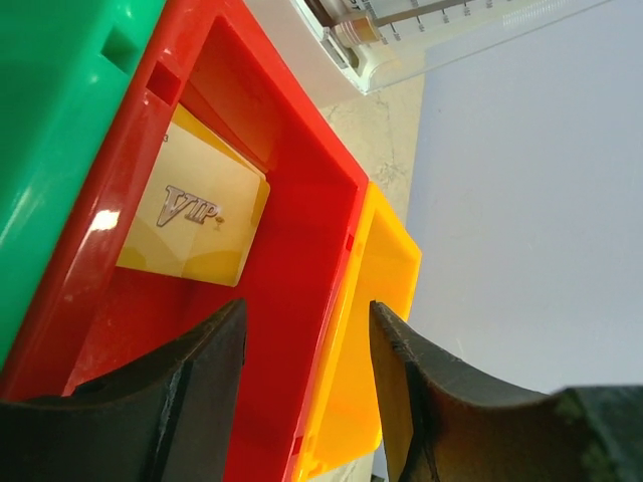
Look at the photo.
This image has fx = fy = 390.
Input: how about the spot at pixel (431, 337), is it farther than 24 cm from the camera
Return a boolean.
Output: True
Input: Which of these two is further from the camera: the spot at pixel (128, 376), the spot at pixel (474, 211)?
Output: Between the spot at pixel (128, 376) and the spot at pixel (474, 211), the more distant from the lens is the spot at pixel (474, 211).
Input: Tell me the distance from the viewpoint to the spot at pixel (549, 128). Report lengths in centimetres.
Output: The camera is separated from the spot at pixel (549, 128) by 44.3 cm.
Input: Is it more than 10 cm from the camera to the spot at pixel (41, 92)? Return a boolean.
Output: False
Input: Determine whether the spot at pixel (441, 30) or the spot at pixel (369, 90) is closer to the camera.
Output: Comparing how far the spot at pixel (441, 30) and the spot at pixel (369, 90) are from the camera, the nearer is the spot at pixel (441, 30).
